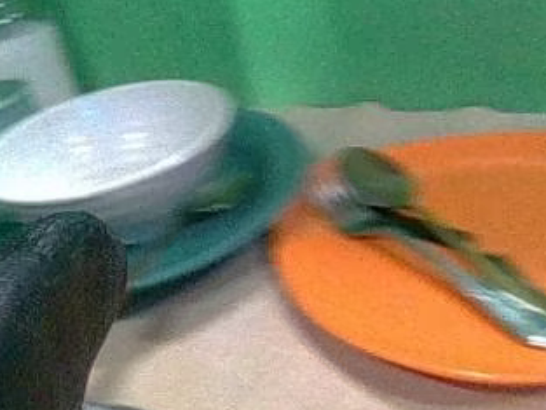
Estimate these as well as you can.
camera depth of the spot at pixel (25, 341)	70 millimeters
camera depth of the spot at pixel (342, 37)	525 millimeters
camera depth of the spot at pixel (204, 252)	367 millimeters
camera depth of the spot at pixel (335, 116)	541 millimeters
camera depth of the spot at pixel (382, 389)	300 millimeters
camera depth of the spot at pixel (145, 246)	404 millimeters
